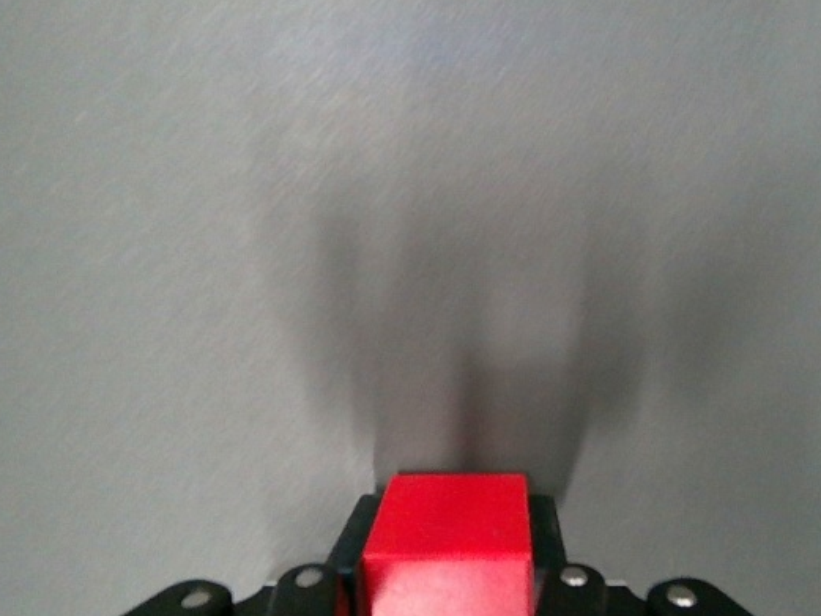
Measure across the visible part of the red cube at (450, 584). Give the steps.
True size ≈ 3.4 cm
Edge pixels: (366, 584), (531, 584)
Size in the image = 531 - 366 = 165 px
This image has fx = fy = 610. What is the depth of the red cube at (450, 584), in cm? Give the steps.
Depth = focal length · true size / size in the image = 610 · 3.4 / 165 = 12.6 cm
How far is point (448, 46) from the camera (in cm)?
13.9
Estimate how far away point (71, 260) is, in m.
0.147
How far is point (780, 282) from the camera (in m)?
0.155
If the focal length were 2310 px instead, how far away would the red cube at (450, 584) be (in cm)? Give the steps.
Depth = focal length · true size / size in the image = 2310 · 3.4 / 165 = 47.6 cm
